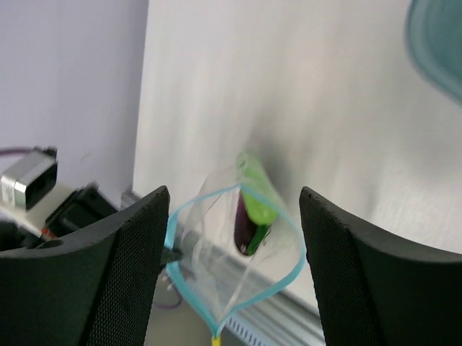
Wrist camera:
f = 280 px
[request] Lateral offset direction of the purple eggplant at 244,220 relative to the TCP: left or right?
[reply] Right
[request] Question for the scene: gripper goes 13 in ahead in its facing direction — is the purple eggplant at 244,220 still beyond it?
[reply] No
